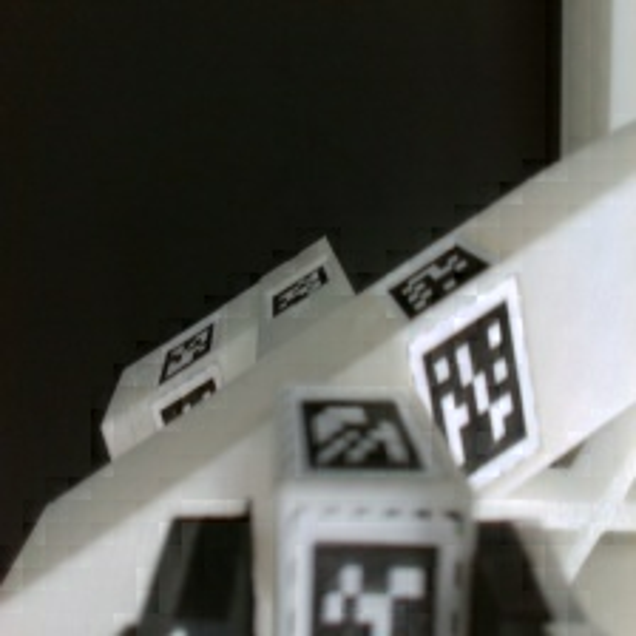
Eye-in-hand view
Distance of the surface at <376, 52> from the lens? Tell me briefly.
Looking through the camera, the surface at <376, 52> is about 7.5 inches away.
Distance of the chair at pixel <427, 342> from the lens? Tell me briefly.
Looking through the camera, the chair at pixel <427, 342> is about 4.3 inches away.
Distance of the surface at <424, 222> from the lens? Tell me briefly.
Looking through the camera, the surface at <424, 222> is about 8.1 inches away.
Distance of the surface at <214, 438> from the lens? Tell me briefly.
Looking through the camera, the surface at <214, 438> is about 4.4 inches away.
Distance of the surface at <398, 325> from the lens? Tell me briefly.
Looking through the camera, the surface at <398, 325> is about 4.4 inches away.
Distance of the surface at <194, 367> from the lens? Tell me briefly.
Looking through the camera, the surface at <194, 367> is about 6.9 inches away.
